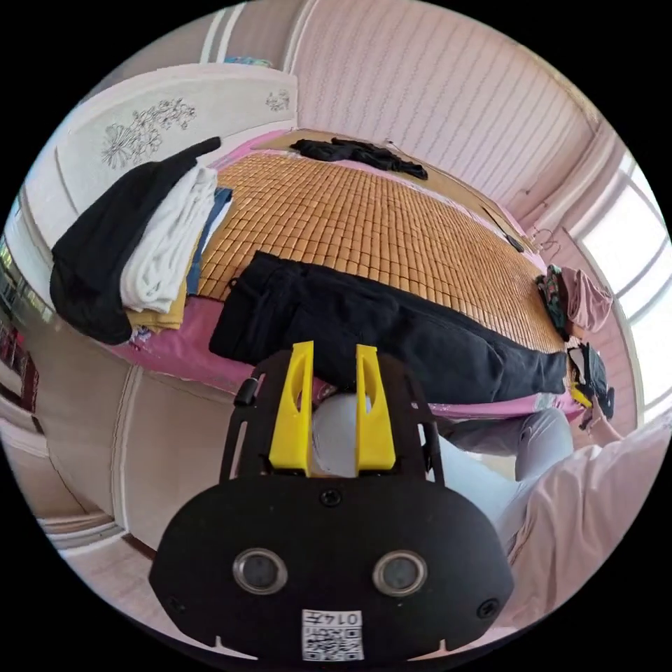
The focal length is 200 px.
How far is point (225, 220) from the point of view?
39.3 centimetres

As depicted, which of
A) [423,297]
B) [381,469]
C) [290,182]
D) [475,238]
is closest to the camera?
[381,469]

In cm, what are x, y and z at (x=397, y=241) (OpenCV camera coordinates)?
(16.8, -29.2, 51.1)

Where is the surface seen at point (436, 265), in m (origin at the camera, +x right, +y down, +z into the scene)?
(0.286, -0.227, 0.511)

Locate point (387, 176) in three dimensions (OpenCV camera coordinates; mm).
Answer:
(248, -851, 776)

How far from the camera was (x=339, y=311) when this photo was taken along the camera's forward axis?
327 mm

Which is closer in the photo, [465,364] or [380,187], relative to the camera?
[465,364]

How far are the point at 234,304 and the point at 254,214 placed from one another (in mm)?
330

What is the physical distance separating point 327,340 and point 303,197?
511mm

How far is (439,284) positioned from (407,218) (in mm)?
311

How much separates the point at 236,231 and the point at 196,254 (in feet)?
0.491

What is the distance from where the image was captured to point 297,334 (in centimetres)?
30.1

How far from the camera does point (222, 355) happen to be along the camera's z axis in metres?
0.297

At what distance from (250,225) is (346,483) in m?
0.556

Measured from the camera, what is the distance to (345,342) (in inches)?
12.36

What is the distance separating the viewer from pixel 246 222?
424mm

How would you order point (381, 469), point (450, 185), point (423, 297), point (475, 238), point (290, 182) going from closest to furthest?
1. point (381, 469)
2. point (423, 297)
3. point (290, 182)
4. point (475, 238)
5. point (450, 185)

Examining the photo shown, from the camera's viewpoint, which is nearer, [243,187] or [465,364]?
[465,364]

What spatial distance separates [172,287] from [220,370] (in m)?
0.168

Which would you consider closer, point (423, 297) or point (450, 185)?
point (423, 297)

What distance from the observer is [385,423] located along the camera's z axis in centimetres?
7.4

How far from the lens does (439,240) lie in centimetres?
59.0

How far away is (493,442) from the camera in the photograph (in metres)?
0.572
